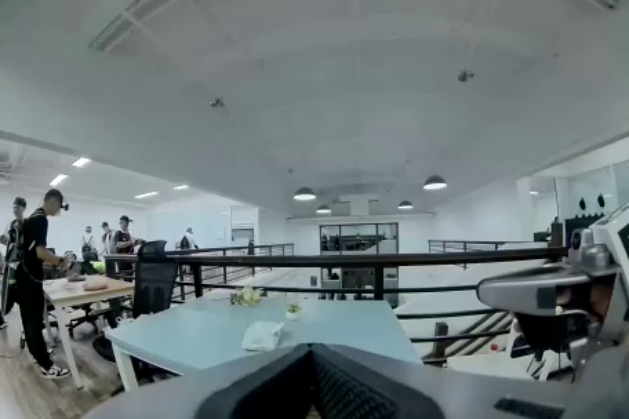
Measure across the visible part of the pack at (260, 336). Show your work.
True size ~ 13.6 cm
Endpoints: (243, 336), (282, 336)
Size in pixels = 282 - 243 = 39 px
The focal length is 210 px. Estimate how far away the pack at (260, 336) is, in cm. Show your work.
Distance from the camera = focal length * true size / size in pixels = 210 * 13.6 / 39 = 73.2 cm
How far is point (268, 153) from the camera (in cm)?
484.1
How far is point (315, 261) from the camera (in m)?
1.321
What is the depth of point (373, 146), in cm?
441.9
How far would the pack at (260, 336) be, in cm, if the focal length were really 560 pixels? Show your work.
Distance from the camera = focal length * true size / size in pixels = 560 * 13.6 / 39 = 195.3 cm
